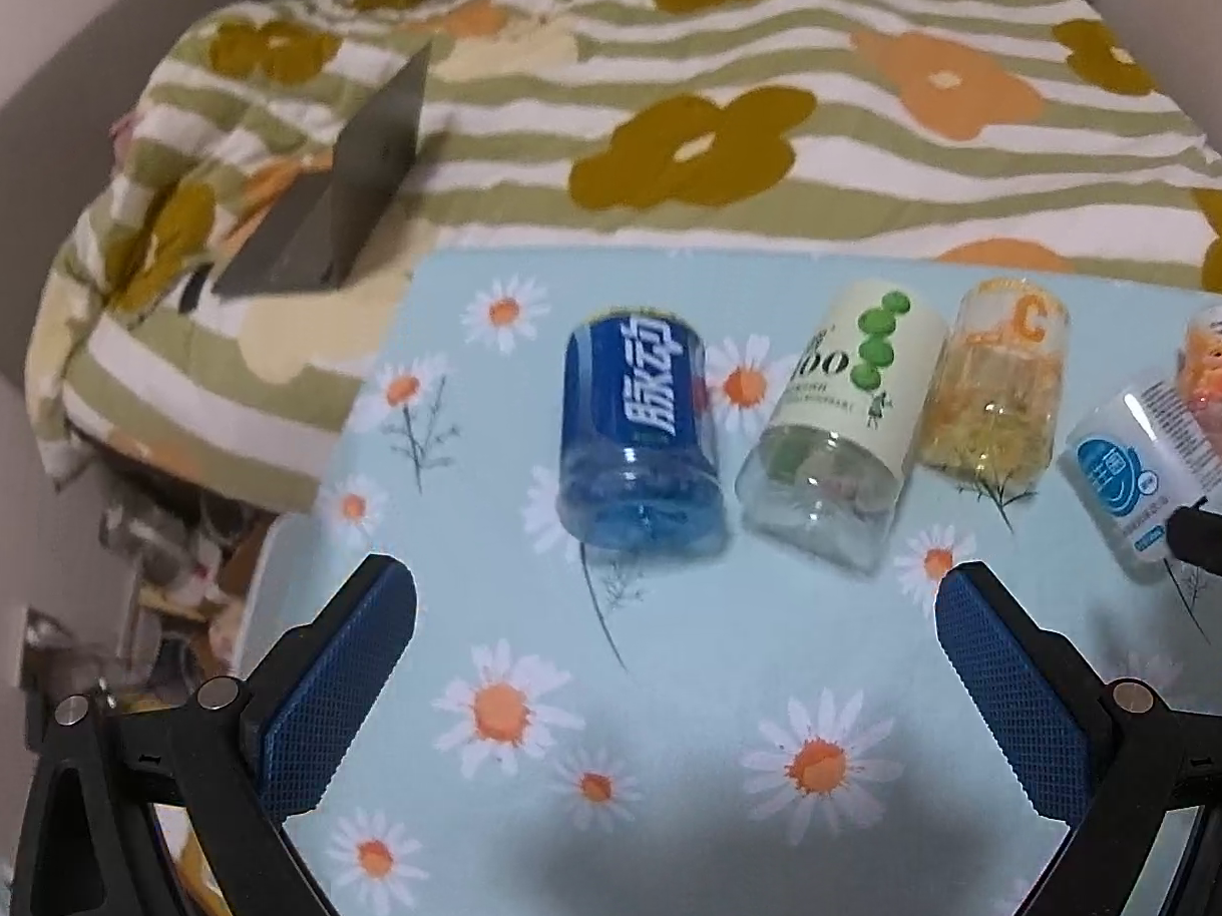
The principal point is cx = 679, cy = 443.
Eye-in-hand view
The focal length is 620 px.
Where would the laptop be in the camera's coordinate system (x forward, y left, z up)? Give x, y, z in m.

(0.688, 0.485, 0.182)

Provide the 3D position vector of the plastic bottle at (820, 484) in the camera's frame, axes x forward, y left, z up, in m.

(0.225, -0.052, -0.037)

